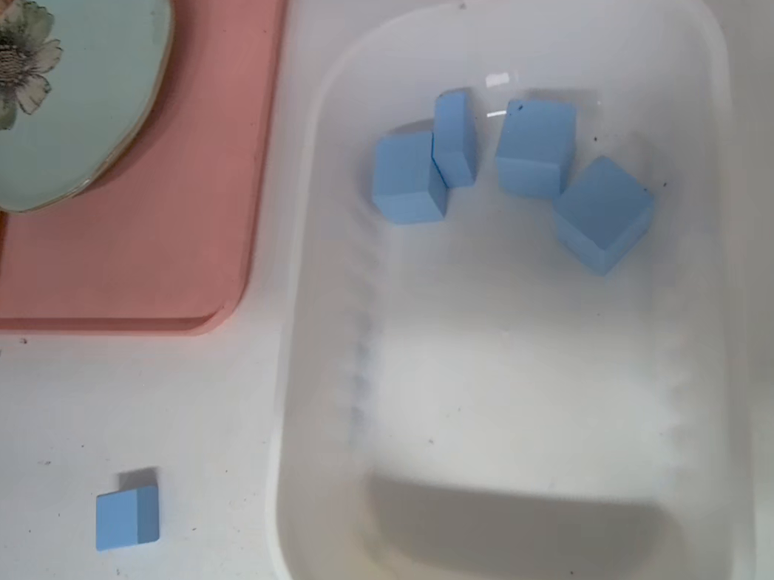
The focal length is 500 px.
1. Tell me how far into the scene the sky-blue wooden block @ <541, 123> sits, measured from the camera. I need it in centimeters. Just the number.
22.1
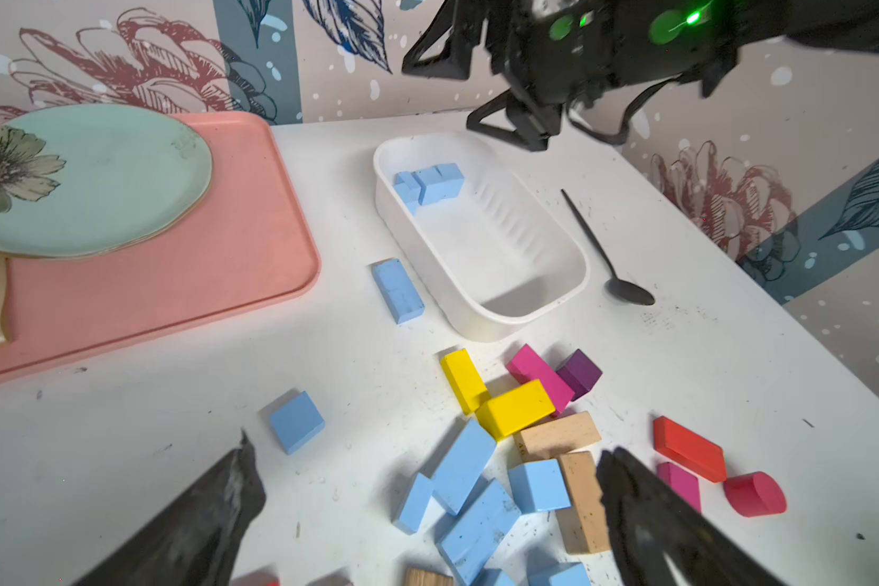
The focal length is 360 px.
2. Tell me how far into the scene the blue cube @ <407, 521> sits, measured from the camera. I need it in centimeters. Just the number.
23.2
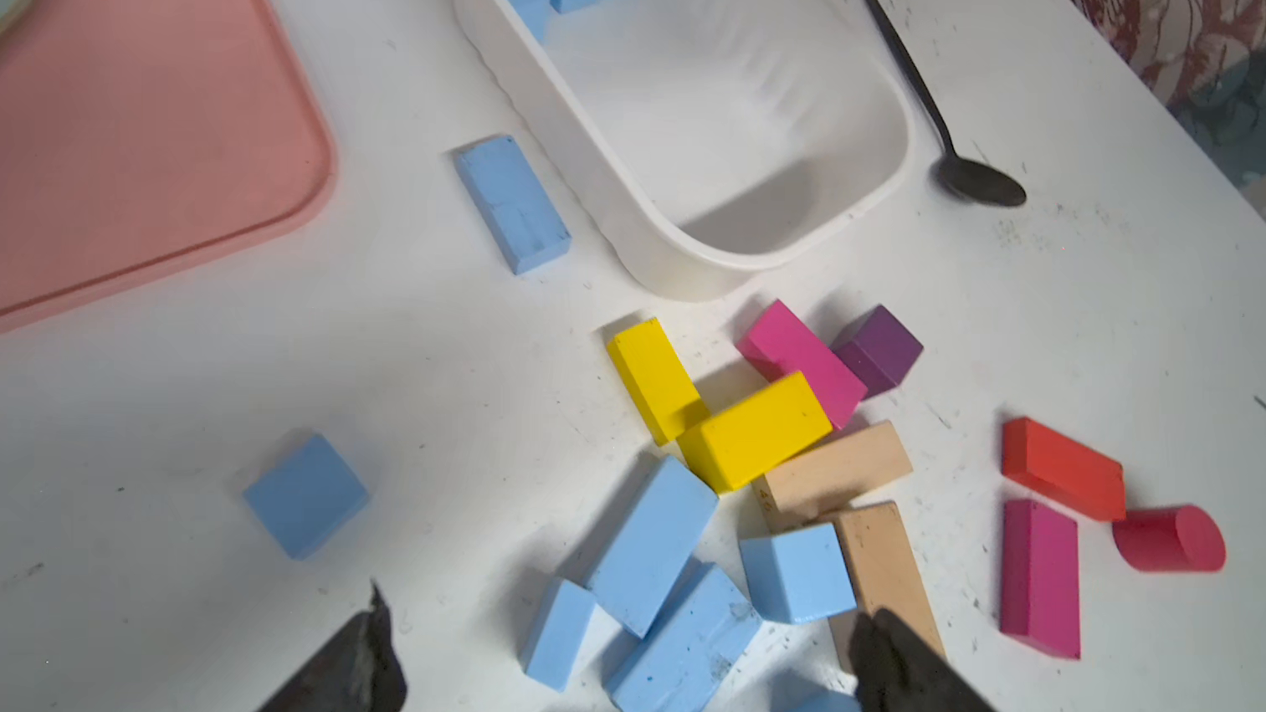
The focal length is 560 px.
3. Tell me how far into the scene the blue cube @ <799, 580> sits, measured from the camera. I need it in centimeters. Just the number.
21.7
